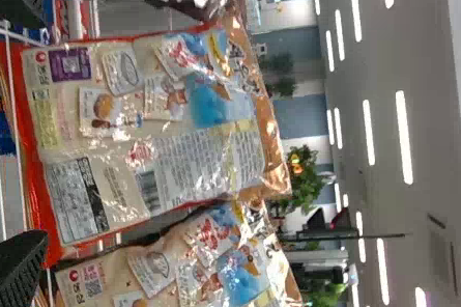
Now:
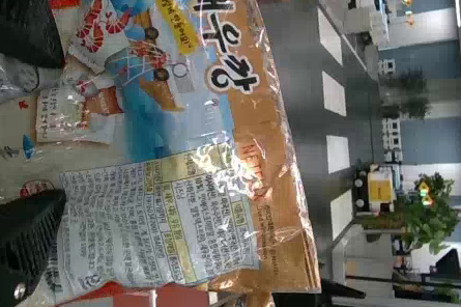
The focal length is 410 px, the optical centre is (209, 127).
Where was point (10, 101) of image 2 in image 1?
[130, 93]
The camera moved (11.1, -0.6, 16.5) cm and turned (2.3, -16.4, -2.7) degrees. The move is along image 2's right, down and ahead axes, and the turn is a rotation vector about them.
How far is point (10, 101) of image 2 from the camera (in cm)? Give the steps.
In image 1: (130, 93)
Lens distortion: small
Corrected for the turn = (130, 93) rotated by (-2.3, 16.4, 2.7) degrees = (250, 109)
Parallax in x = 250 − 10 = 240 px
Pixels from centre = 250 − 209 = 41 px
Depth = (focal length × move right − pixels from centre × move ahead) / parallax = (410 × 11.1 − 41 × 16.5) / 240 = (4551 − 676.5) / 240 = 3874.5 / 240 = 16.1 cm
